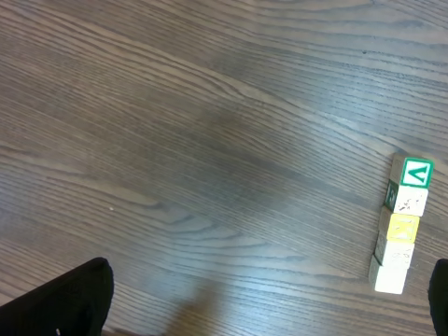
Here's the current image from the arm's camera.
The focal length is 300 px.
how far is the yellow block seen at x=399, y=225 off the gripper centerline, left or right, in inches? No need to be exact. 5 in right
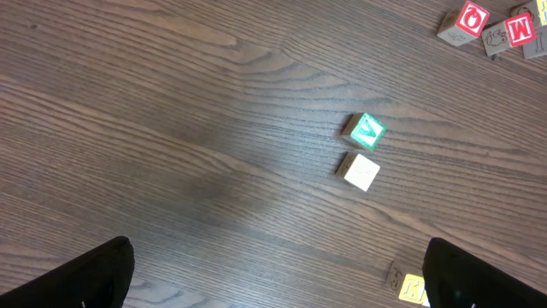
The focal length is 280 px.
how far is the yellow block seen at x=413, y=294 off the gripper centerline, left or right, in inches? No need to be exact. 6 in right
